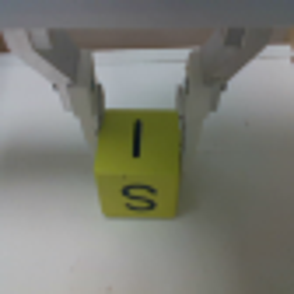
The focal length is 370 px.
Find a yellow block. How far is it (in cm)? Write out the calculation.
Pixel: (138, 162)
Edge pixels: (96, 162), (176, 162)
Size in pixels = 176 - 96 = 80 px
Actual size ≈ 3.5 cm
Distance from the camera = focal length · actual size / size in pixels = 370 · 3.5 / 80 = 16.2 cm
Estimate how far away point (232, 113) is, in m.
0.206
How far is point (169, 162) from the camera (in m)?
0.158
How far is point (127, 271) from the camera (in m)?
0.154
